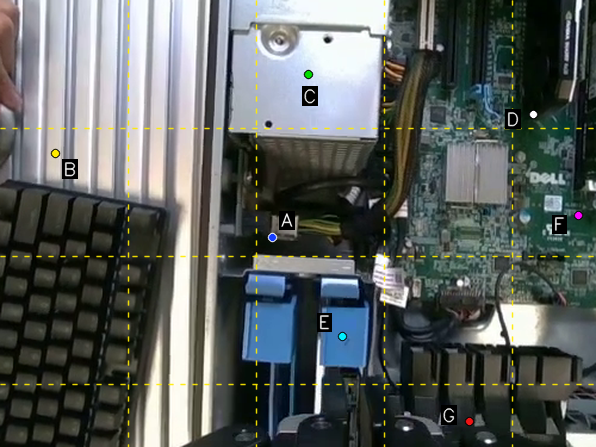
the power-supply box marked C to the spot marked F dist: 250 mm.
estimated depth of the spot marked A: 270 mm.
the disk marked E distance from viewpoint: 204 mm.
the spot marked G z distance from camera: 256 mm.
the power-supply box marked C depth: 199 mm.
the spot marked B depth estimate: 379 mm.
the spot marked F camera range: 335 mm.
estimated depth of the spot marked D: 304 mm.
